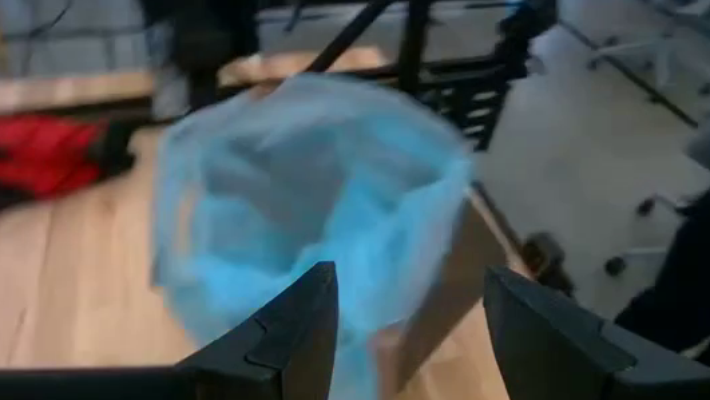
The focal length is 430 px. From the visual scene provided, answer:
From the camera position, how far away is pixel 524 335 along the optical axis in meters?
0.081

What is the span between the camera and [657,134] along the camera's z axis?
200.5 cm

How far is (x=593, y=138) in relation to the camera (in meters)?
1.947

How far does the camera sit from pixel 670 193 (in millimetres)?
1714

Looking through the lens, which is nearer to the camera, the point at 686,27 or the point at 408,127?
the point at 408,127

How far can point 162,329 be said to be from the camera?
0.488 metres

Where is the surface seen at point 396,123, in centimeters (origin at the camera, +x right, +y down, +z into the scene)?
(3.0, -5.4, 31.1)

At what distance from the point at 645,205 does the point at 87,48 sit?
269.8cm

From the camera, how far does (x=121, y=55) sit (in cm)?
225.8

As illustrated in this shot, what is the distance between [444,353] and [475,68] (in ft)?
1.944

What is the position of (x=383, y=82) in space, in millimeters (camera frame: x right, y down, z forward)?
(53, -220, 816)

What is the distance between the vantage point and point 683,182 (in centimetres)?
176.7

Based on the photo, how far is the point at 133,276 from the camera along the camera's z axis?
0.534 meters

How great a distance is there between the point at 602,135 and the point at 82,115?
2.037 metres

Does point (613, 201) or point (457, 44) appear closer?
point (613, 201)

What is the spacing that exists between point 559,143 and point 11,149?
74.92 inches

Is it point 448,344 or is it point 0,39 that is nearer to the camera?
point 448,344
